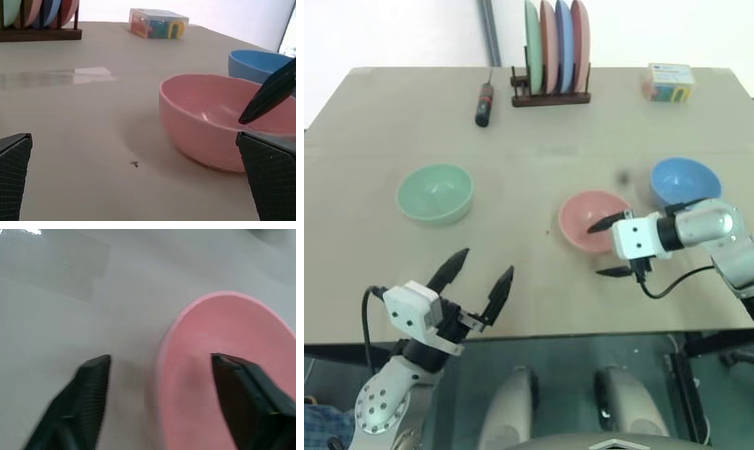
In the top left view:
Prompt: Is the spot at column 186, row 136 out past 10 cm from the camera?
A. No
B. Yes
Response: B

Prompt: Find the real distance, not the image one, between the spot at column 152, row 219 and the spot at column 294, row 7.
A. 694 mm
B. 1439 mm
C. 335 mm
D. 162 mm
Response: B

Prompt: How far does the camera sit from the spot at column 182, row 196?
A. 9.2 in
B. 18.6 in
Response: A

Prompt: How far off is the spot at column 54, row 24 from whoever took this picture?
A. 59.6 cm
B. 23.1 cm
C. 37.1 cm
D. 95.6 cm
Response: A

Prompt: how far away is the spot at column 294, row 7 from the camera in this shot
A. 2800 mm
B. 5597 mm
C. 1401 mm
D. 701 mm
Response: C

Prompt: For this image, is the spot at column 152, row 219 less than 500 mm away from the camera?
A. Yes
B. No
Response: A

